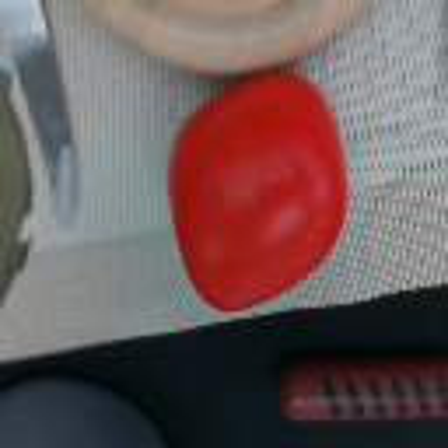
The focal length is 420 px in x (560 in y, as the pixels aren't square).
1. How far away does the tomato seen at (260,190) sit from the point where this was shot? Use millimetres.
The distance from the camera to the tomato seen at (260,190) is 123 mm.
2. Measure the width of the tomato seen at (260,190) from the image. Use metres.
The tomato seen at (260,190) measures 0.054 m across.
